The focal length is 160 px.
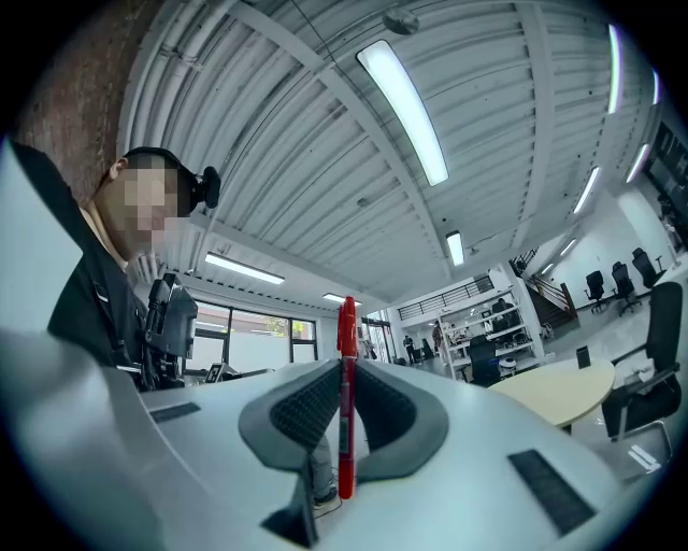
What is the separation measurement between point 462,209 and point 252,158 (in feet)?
9.020

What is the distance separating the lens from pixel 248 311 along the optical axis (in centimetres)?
369.7

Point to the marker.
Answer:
(344, 410)

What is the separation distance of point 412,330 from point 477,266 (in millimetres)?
4415

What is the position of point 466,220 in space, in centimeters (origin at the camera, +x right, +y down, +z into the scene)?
(198.6, -96.0, 223.6)

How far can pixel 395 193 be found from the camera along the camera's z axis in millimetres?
1744

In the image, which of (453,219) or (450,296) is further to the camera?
(450,296)

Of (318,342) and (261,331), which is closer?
(261,331)

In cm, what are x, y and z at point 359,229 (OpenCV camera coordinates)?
(20.6, -69.0, 224.7)

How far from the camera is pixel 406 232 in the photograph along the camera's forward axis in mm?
2423

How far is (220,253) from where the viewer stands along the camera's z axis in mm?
2208

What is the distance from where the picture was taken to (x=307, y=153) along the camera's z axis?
1.255 m

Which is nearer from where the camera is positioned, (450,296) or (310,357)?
(310,357)

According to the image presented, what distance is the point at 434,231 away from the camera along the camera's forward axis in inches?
83.06

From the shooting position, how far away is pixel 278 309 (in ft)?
13.694

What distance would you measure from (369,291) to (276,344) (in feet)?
9.247

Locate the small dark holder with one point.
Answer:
(582, 356)

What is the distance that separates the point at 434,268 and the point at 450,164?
264.8cm

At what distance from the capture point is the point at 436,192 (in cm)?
175.7
